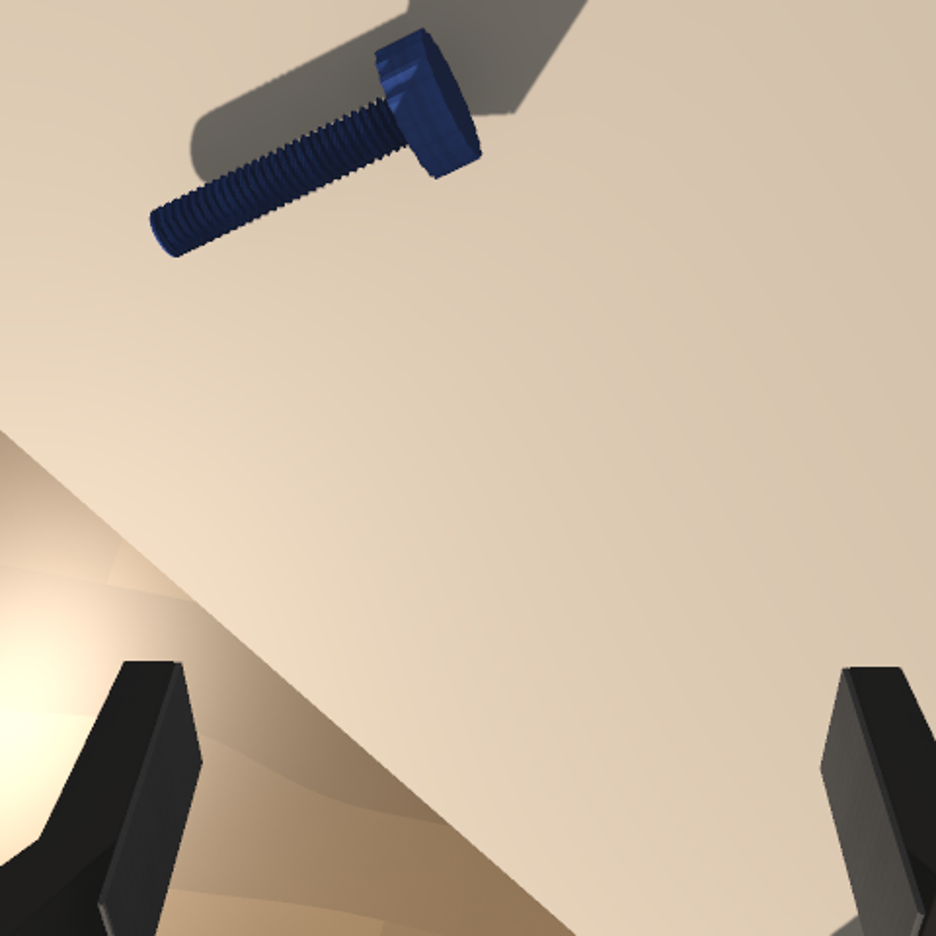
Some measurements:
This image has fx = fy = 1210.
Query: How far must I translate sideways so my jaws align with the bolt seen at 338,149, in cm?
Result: Left: 2.5 cm.
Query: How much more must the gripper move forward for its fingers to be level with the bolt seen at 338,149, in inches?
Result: 2.2 in.
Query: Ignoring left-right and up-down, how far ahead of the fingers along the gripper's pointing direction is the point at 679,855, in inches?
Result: 2.4 in.
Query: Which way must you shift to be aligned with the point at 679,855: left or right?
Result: Right.
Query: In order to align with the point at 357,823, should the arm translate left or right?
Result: Left.
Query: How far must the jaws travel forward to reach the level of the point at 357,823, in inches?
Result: 2.5 in.
